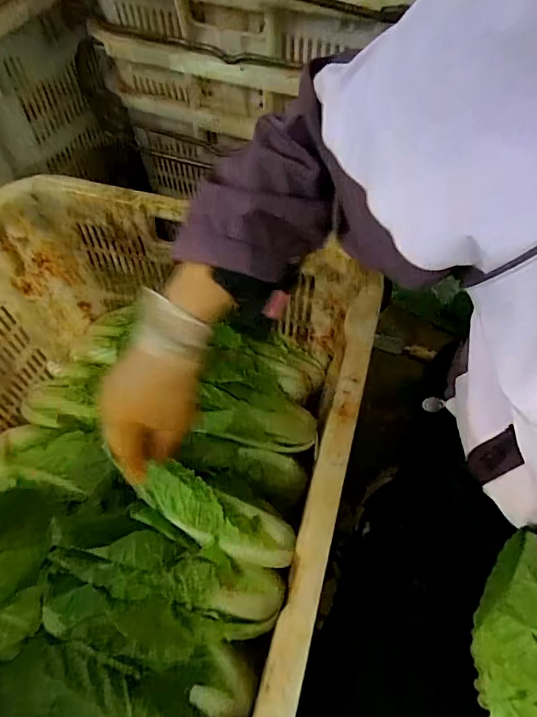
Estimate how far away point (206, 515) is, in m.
0.444
